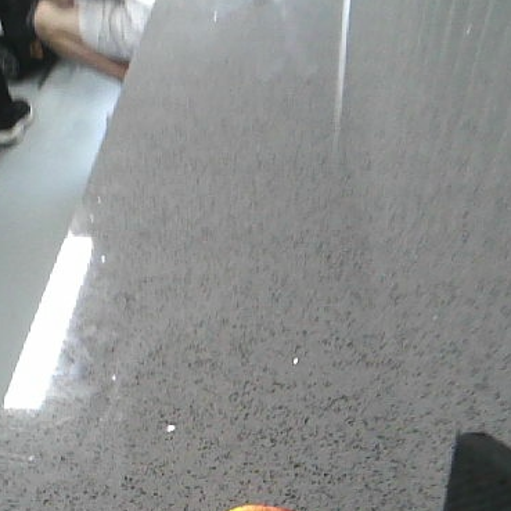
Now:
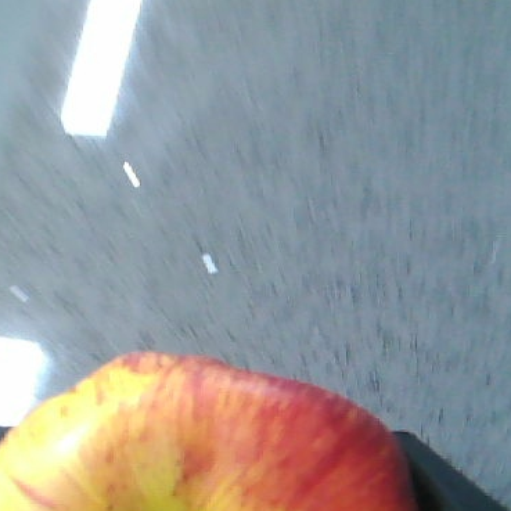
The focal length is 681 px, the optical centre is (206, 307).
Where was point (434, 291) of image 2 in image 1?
[324, 435]
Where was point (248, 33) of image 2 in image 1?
[187, 288]
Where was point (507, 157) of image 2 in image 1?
[361, 353]
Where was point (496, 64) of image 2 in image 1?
[347, 301]
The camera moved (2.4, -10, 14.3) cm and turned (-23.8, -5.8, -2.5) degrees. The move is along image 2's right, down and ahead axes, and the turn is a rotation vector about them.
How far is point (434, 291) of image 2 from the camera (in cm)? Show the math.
Match in image 1: (324, 435)
Lens distortion: small
Without the rotation = (324, 435) rotated by (23.8, 5.8, 2.5) degrees = (399, 154)
Disparity in y = 154 - 291 = -137 px
Pixels from centre = 154 - 307 = -153 px
Depth = (focal length · move down - pixels from centre · move ahead) / disparity = (681 · (-10) - (-153) · 14.3) / (-137) = (-6810 - (-2187.9)) / (-137) = -4622.1 / (-137) = 33.7 cm
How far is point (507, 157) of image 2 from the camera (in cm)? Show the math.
Match in image 1: (361, 353)
Lens distortion: small
Without the rotation = (361, 353) rotated by (23.8, 5.8, 2.5) degrees = (452, 66)
Disparity in y = 66 - 157 = -91 px
Pixels from centre = 66 - 307 = -241 px
Depth = (focal length · move down - pixels from centre · move ahead) / disparity = (681 · (-10) - (-241) · 14.3) / (-91) = (-6810 - (-3446.3)) / (-91) = -3363.7 / (-91) = 37.0 cm
